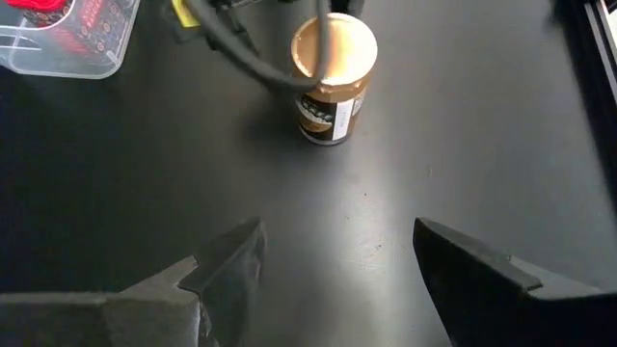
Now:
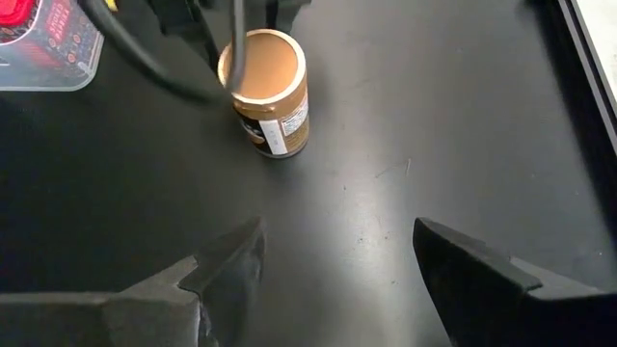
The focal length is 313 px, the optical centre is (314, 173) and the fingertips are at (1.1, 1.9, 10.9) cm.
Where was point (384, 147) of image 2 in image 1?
[405, 154]
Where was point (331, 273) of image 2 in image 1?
[341, 276]
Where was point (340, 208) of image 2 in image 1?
[359, 214]
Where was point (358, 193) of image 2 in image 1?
[378, 199]
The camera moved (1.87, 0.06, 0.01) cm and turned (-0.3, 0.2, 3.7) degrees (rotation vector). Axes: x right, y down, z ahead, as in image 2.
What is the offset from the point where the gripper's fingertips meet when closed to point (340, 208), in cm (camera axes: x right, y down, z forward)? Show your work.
Match in image 1: (359, 214)
Lens distortion: small
Corrected for the turn = (359, 214) rotated by (0.3, -0.2, -3.7) degrees = (360, 209)
Shift in x = 360 - 340 = 20 px
Pixels from centre = 360 - 314 = 46 px
Depth = (focal length · move right - pixels from centre · move ahead) / shift = (313 · 1.87 - 46 · 0.01) / 20 = (585.31 - 0.46) / 20 = 584.85 / 20 = 29.2 cm
Right of the camera = (x - centre x) · depth / focal length = (340 - 314) · 29.2 / 313 = 2.4 cm
Down from the camera = (y - centre y) · depth / focal length = (208 - 173) · 29.2 / 313 = 3.3 cm
Offset = (right, down, depth) - fingertips = (2.4, 3.3, 29.2) - (1.1, 1.9, 10.9) = (1.3, 1.4, 18.3) cm
Between the fingers? no
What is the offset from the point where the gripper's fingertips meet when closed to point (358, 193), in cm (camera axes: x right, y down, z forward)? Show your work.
Match in image 1: (378, 199)
Lens distortion: small
Corrected for the turn = (378, 199) rotated by (0.3, -0.2, -3.7) degrees = (378, 193)
Shift in x = 378 - 358 = 20 px
Pixels from centre = 378 - 314 = 64 px
Depth = (focal length · move right - pixels from centre · move ahead) / shift = (313 · 1.87 - 64 · 0.01) / 20 = (585.31 - 0.64) / 20 = 584.67 / 20 = 29.2 cm
Right of the camera = (x - centre x) · depth / focal length = (358 - 314) · 29.2 / 313 = 4.1 cm
Down from the camera = (y - centre y) · depth / focal length = (193 - 173) · 29.2 / 313 = 1.9 cm
Offset = (right, down, depth) - fingertips = (4.1, 1.9, 29.2) - (1.1, 1.9, 10.9) = (3.0, 0.0, 18.3) cm
Between the fingers? no
